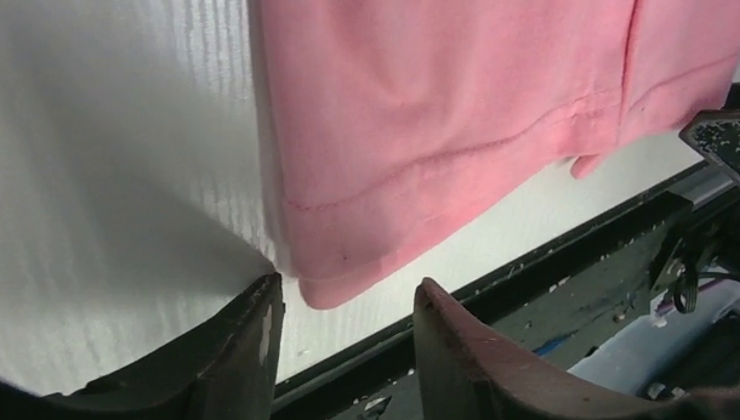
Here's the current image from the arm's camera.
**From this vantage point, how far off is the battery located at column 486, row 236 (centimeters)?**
I don't see the battery anywhere in the frame.

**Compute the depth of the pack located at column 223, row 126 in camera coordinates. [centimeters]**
I can't see the pack here.

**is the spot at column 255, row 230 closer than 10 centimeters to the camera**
no

